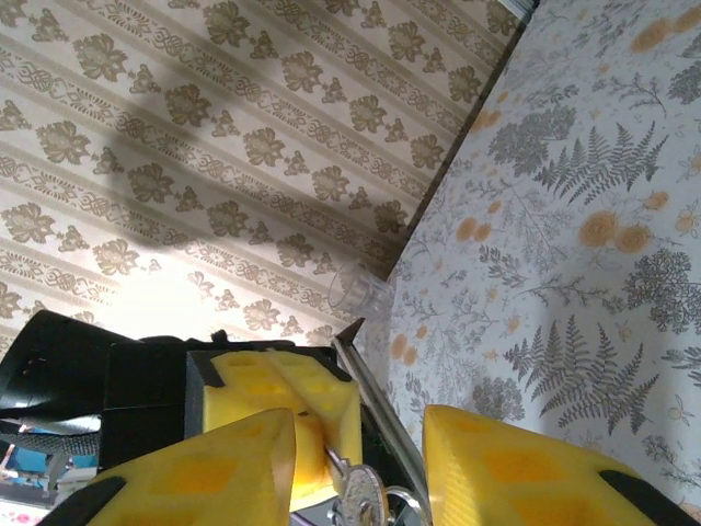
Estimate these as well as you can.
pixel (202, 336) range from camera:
803 millimeters
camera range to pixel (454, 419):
83 millimeters
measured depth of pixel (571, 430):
367 millimeters
